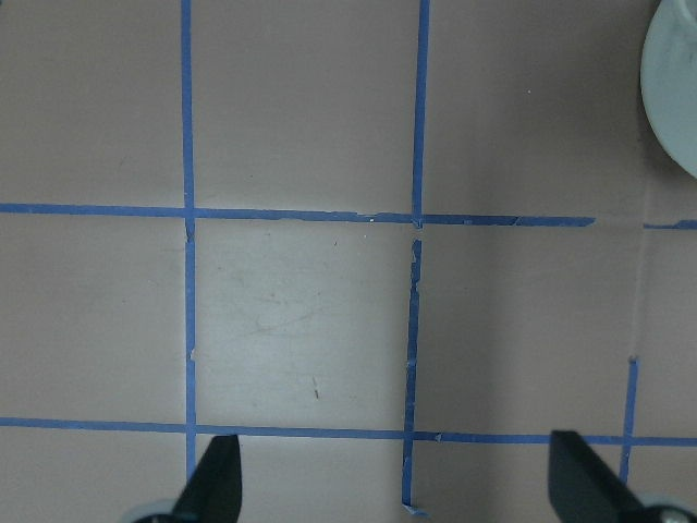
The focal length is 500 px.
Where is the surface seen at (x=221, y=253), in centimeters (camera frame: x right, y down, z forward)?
(-13.8, -1.1, 53.6)

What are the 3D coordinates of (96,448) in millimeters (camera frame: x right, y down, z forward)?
(-285, 207, 564)

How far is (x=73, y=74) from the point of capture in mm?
515

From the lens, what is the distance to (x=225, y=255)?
1.758ft

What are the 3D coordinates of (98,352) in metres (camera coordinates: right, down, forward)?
(-0.276, 0.097, 0.551)

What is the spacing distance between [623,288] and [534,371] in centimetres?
12.8

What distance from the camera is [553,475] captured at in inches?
5.58

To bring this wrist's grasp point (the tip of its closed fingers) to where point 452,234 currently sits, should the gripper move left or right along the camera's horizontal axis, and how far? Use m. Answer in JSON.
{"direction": "right", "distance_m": 0.094}

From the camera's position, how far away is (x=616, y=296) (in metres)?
0.54

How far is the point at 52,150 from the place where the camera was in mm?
525

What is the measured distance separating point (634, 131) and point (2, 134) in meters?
0.65

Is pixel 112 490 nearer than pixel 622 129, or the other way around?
pixel 622 129

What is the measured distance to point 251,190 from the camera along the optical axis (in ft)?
1.73

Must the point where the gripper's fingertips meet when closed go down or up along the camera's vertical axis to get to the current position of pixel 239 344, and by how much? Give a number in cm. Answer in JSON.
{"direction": "down", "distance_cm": 3.1}

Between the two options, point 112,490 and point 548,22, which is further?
point 112,490

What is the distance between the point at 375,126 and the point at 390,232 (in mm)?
110

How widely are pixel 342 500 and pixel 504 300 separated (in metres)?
0.29

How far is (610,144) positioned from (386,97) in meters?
0.23

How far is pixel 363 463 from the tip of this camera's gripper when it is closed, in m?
0.43

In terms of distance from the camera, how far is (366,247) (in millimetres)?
532

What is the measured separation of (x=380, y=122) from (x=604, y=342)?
0.34 m

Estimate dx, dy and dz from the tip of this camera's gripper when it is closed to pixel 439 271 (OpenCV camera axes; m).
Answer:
(0.081, -0.049, 0.375)

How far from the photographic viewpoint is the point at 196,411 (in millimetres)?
557

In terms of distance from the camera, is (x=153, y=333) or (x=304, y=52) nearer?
(x=304, y=52)

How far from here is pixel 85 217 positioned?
0.53m
